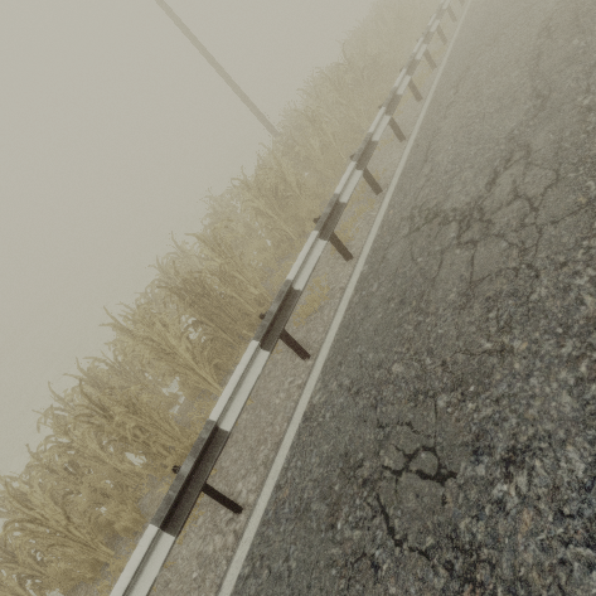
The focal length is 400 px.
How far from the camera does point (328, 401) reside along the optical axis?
4.33 meters

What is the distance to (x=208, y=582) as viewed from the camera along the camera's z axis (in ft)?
12.7

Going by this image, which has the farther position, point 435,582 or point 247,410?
point 247,410

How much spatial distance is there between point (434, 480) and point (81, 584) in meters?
5.18

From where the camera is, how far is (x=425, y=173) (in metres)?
6.63

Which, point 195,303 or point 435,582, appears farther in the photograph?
point 195,303

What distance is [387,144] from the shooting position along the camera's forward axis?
31.4 feet

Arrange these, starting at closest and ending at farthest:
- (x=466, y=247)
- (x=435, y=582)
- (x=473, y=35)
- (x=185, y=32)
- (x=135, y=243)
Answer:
(x=435, y=582) → (x=466, y=247) → (x=473, y=35) → (x=185, y=32) → (x=135, y=243)

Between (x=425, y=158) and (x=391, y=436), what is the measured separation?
531cm

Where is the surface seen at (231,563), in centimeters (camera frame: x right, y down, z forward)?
(-62, 244, 371)

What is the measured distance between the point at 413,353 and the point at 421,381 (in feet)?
1.21

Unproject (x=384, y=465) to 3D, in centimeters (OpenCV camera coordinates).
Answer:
(69, 134, 328)

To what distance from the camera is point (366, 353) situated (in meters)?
4.44

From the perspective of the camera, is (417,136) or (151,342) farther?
(417,136)

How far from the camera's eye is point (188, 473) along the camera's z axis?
3.68 meters

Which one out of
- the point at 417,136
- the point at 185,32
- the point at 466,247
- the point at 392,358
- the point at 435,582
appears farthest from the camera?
the point at 185,32

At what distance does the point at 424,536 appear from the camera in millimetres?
2695

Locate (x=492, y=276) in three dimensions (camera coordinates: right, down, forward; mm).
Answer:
(1852, -208, 3934)

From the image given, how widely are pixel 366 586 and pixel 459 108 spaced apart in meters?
7.70

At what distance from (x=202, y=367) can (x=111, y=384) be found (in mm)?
2239

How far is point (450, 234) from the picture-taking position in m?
4.90

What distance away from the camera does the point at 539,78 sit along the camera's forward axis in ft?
20.2

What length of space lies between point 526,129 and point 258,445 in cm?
532
